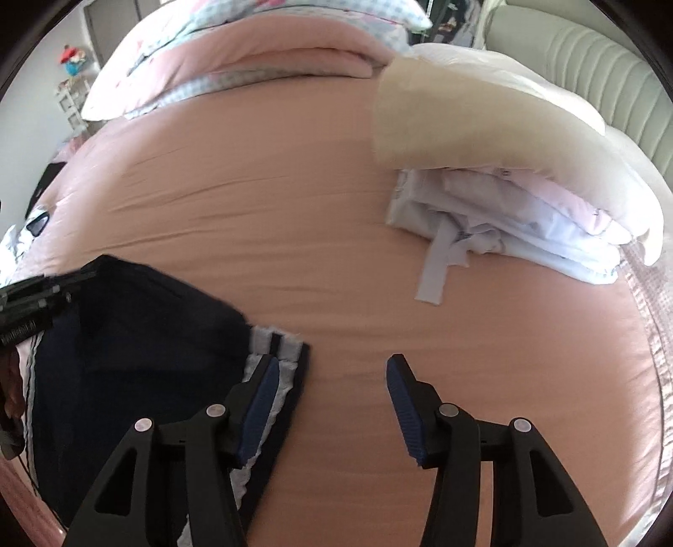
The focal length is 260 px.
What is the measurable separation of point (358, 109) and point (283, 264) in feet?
0.905

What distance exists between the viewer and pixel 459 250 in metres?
0.178

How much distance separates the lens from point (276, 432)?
129mm

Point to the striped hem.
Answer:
[277,349]

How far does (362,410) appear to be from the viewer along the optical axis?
13.5 centimetres

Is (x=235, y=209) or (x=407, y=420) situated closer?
(x=407, y=420)

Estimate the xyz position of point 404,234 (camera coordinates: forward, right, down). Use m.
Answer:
(0.190, 0.052, -0.044)

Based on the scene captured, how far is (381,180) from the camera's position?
0.726ft

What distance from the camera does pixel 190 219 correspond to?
21.7cm

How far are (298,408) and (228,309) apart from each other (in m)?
0.077

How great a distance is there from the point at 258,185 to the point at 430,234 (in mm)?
163

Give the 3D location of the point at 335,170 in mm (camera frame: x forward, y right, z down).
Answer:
(232, 0, -117)

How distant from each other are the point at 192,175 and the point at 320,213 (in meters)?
0.183

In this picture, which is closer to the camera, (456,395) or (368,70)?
(456,395)

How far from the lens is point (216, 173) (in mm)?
250

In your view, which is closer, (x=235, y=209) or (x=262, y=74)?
(x=235, y=209)

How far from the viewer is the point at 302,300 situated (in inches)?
6.65

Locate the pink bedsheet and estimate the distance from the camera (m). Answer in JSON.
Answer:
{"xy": [251, 189], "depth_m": 0.228}

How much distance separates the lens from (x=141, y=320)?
16.3cm
